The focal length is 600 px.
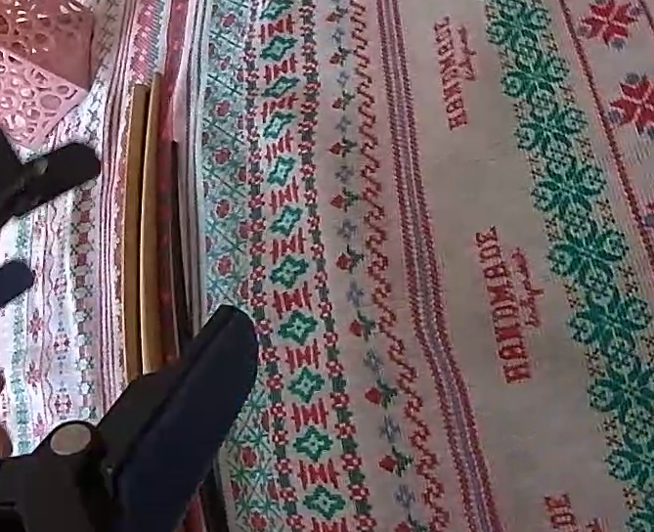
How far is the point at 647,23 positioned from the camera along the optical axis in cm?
13.0

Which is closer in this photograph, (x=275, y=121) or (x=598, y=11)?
(x=598, y=11)

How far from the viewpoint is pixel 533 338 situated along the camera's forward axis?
13.8 cm

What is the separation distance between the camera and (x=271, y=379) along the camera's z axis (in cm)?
19.2

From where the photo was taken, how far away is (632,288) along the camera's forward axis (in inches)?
4.92

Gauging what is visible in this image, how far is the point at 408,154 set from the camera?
17.1 centimetres

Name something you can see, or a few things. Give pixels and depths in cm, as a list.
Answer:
- tablecloth [599, 48]: 13.8 cm

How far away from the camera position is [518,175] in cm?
14.7

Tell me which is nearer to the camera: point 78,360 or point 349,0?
point 349,0

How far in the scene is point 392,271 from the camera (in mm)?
164

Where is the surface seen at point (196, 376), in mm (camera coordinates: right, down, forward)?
(-23, 19, 100)

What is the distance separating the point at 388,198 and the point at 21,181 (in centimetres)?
12.0

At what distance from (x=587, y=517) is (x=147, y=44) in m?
0.28

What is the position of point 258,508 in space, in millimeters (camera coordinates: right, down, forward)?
(-26, 79, 186)

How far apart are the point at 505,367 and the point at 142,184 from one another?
17.7 centimetres

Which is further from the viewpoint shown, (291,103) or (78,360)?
(78,360)

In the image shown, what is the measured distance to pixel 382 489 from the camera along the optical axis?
0.16 meters

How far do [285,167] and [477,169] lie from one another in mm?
71
